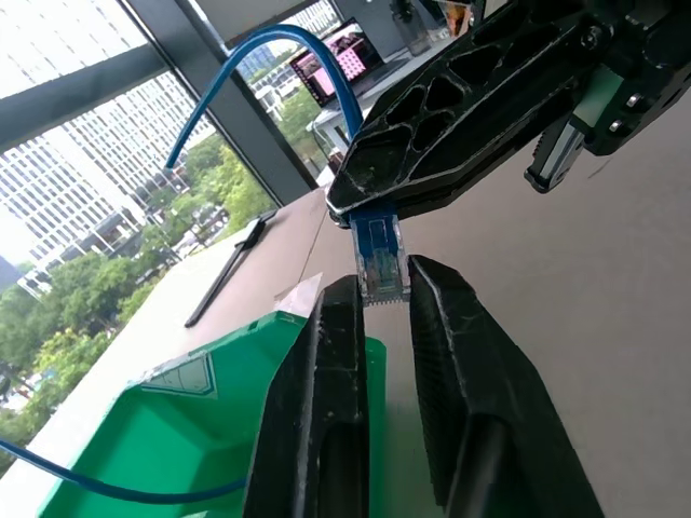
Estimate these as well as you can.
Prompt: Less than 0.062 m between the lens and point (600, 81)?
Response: no

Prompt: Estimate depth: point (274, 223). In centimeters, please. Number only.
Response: 67.5

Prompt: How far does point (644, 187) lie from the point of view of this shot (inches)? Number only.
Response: 9.8

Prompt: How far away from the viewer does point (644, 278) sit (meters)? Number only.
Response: 0.203

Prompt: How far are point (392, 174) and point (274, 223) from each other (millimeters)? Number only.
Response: 592

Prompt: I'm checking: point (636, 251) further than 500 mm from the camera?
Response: no

